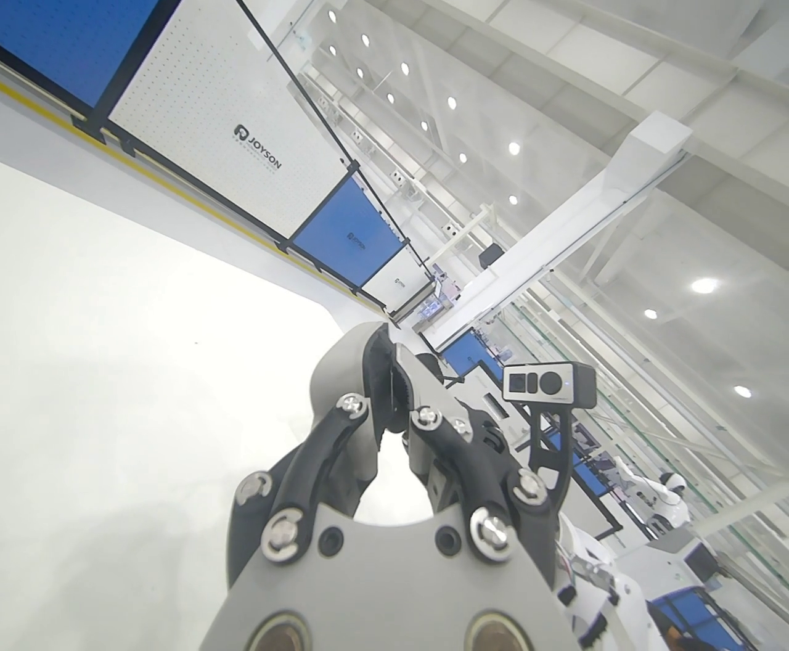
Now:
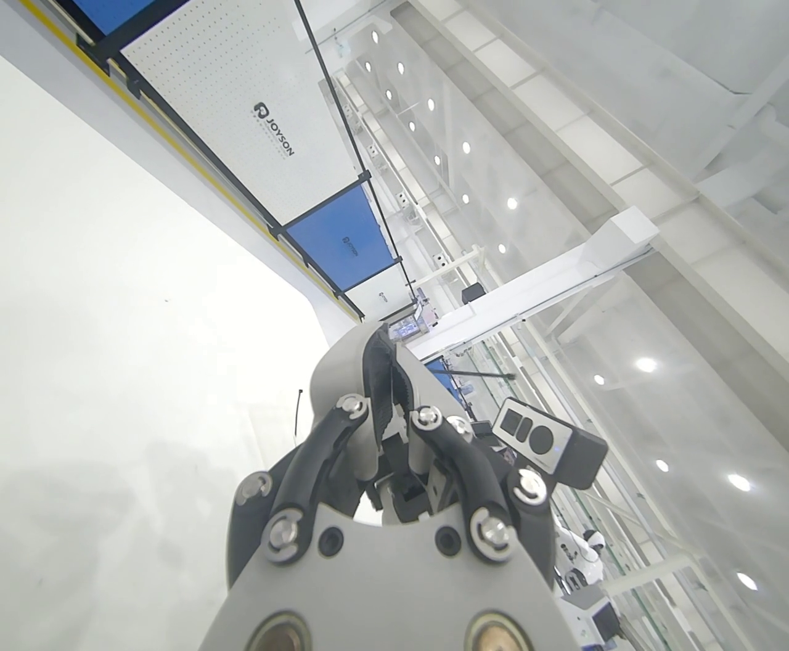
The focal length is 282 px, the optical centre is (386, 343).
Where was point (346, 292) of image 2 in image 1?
[363, 287]
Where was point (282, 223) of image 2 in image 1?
[287, 236]
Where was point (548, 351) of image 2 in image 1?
[586, 297]
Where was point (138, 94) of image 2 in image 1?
[133, 153]
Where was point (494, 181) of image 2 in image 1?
[490, 130]
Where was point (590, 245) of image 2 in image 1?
[611, 169]
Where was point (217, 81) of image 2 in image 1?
[194, 117]
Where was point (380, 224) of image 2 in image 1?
[380, 211]
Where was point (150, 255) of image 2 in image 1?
[170, 308]
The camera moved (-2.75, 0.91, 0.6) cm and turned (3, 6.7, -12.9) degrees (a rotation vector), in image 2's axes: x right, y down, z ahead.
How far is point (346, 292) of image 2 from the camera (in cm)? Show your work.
In image 1: (363, 287)
Lens distortion: small
Corrected for the turn = (363, 287) rotated by (-3, -6.7, 12.9) degrees = (342, 294)
Parallax in x = 342 - 346 = -4 px, too small to triangulate
Depth by eye ~ 369.7 cm
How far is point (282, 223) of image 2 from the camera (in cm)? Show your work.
In image 1: (287, 236)
Lens distortion: small
Corrected for the turn = (287, 236) rotated by (-3, -6.7, 12.9) degrees = (277, 225)
Parallax in x = 277 - 282 = -5 px, too small to triangulate
Depth by eye ~ 245.9 cm
